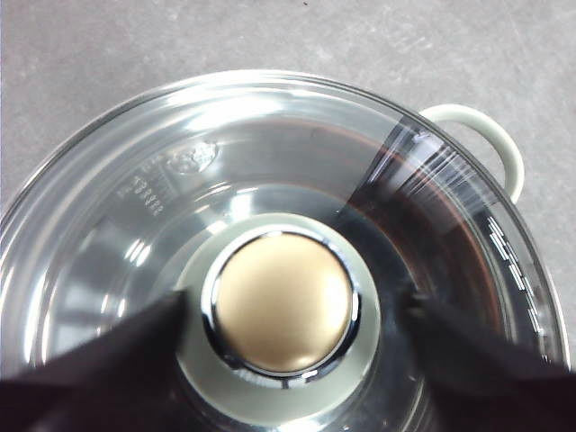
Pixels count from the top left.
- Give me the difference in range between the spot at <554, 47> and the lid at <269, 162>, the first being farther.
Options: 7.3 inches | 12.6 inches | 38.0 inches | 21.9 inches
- 7.3 inches
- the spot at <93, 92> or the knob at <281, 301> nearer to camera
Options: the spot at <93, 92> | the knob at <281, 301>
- the knob at <281, 301>
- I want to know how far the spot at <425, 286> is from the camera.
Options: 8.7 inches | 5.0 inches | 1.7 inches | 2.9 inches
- 8.7 inches
